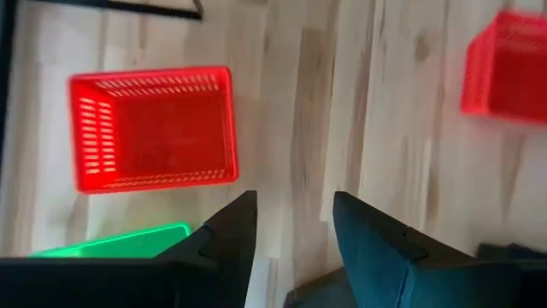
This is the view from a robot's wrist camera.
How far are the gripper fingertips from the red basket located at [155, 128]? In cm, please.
Close to 25.8 centimetres.

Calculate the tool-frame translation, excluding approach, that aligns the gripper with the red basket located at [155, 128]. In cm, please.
Move the gripper 14.8 centimetres to the left and 2.2 centimetres down.

